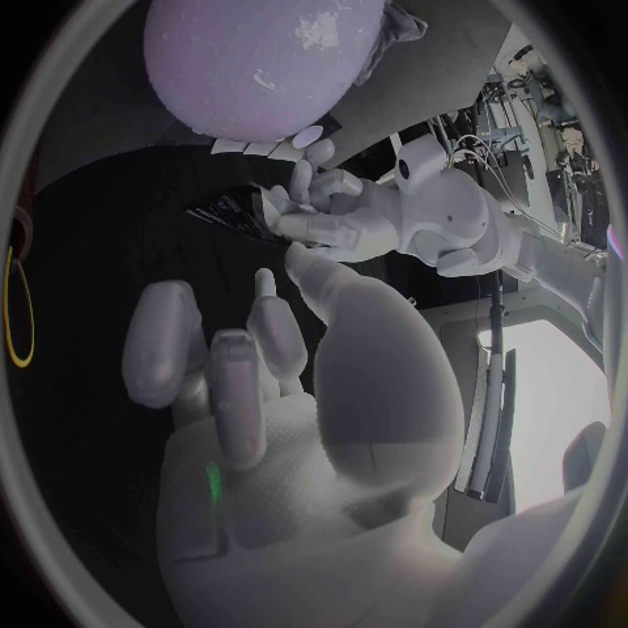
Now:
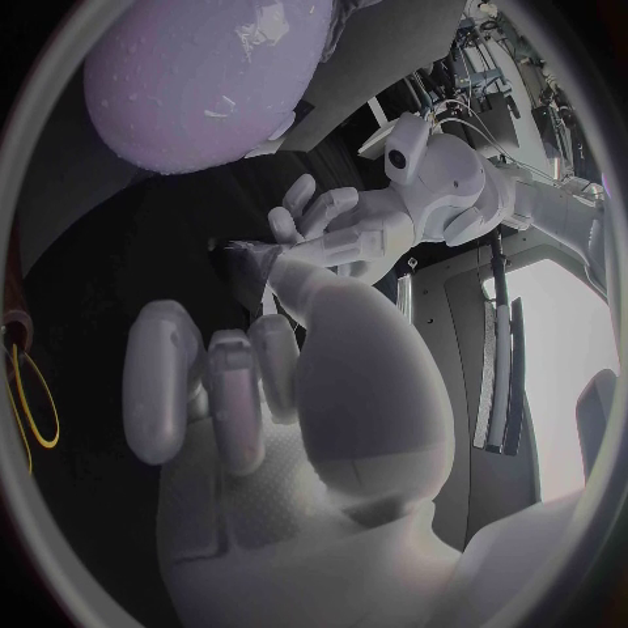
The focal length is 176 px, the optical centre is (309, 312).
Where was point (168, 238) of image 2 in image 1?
[179, 216]
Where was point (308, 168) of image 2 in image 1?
hidden
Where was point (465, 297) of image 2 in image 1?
[459, 345]
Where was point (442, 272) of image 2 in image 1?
[440, 317]
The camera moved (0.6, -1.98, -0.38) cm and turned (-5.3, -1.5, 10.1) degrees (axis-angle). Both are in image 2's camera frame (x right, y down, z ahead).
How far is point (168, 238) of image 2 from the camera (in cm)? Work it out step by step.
Same point in image 1: (179, 216)
Lens distortion: too large to triangulate
Depth ~ 39.1 cm
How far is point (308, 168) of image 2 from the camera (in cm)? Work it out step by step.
Same point in image 1: hidden, so can't triangulate
Depth ~ 111.5 cm
